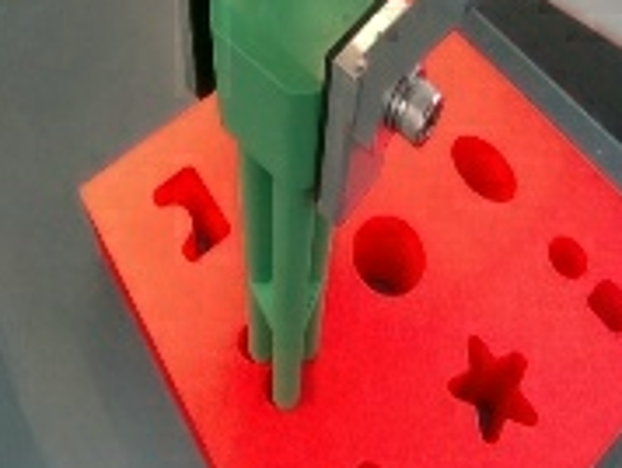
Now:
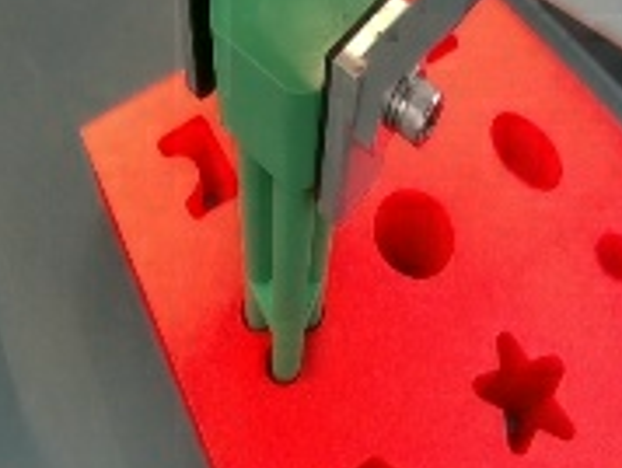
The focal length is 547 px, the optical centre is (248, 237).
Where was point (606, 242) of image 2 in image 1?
[557, 245]
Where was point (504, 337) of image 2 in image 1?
[473, 340]
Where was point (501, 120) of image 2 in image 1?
[462, 143]
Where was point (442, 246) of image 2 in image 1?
[415, 264]
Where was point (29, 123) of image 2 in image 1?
[25, 182]
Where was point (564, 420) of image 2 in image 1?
[528, 409]
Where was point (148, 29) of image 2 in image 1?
[131, 79]
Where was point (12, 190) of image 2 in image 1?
[14, 247]
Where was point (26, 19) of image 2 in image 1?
[13, 80]
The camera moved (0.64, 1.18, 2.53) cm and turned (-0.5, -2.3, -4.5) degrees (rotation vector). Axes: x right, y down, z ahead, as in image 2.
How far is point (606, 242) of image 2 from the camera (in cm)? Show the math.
Same point in image 1: (557, 245)
Lens distortion: small
Without the rotation = (557, 245) rotated by (0.5, 2.3, 4.5) degrees = (585, 266)
Parallax in y = 266 - 242 = 24 px
Pixels from centre = 266 - 237 = 29 px
Depth = (focal length · move down - pixels from centre · move ahead) / parallax = (547 · 1.18 - 29 · 2.53) / 24 = (645.46 - 73.37) / 24 = 572.09 / 24 = 23.8 cm
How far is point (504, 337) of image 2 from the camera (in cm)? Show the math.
Same point in image 1: (473, 340)
Lens distortion: small, but non-square pixels can throw off triangulation
Estimated depth ≈ 22.1 cm
